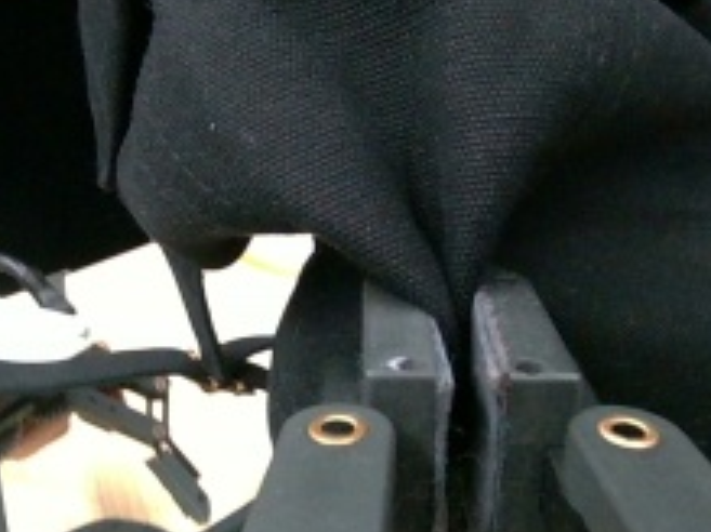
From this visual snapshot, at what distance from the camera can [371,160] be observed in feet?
0.301

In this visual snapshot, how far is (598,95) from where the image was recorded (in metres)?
0.093

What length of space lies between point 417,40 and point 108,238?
1.309 meters

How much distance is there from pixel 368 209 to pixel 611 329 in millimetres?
48

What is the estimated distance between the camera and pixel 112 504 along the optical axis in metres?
0.438

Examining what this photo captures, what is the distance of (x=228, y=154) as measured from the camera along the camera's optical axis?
9.4 cm

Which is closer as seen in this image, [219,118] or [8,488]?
[219,118]

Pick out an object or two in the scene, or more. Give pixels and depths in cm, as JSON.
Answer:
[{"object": "cap", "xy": [462, 85], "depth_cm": 9.0}]

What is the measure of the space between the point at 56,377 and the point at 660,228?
25.0 centimetres

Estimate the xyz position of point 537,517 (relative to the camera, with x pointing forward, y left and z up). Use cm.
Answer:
(7.9, -2.1, -2.8)

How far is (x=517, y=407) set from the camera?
76mm

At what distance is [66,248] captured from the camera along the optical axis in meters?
1.286

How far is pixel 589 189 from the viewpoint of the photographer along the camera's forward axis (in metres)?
0.109

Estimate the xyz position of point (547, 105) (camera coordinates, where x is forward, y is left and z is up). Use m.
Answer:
(0.089, -0.024, 0.021)

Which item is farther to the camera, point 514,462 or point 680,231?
point 680,231

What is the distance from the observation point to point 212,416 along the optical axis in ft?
1.590

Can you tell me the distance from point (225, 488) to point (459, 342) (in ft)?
1.242

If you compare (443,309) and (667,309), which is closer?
(443,309)
